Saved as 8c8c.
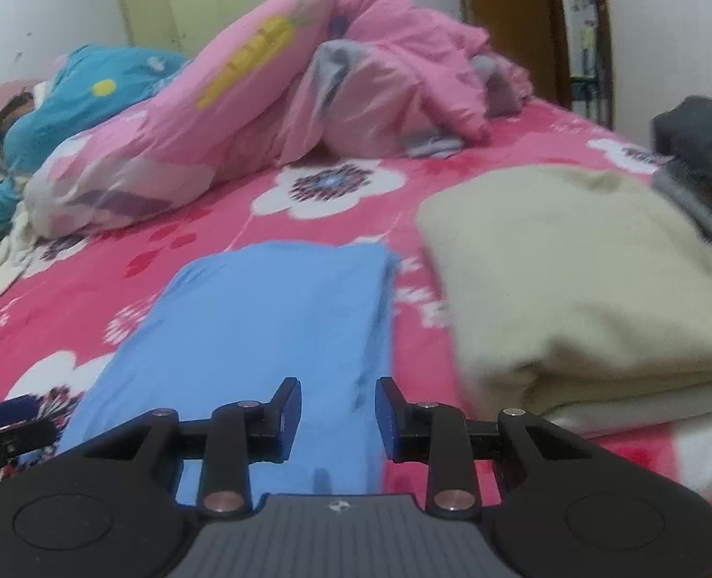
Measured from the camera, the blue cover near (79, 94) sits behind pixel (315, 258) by 32.2 cm.
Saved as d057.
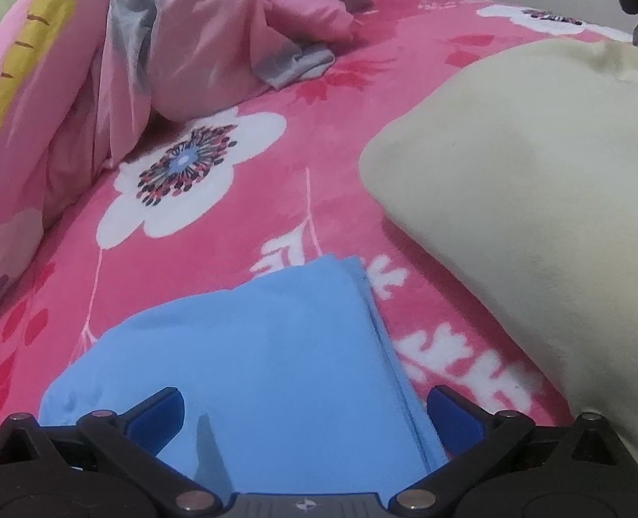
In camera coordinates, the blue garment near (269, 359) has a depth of 15.4 cm.
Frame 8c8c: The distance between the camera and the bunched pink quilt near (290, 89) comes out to 66.9 cm.
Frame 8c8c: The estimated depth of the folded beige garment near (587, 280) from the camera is 17.7 cm.
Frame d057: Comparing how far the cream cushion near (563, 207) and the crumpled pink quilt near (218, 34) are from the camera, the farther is the crumpled pink quilt.
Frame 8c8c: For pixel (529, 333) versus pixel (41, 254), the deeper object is pixel (41, 254).
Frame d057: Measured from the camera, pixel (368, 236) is 20.9 cm away.
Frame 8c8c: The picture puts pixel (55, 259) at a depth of 60.5 cm.
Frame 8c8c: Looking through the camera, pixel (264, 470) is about 18.8 cm away.
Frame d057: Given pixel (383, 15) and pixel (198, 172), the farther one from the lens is pixel (383, 15).
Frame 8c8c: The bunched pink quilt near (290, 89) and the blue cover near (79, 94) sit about 53.7 cm from each other.
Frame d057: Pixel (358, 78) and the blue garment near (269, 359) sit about 34.1 cm from each other.
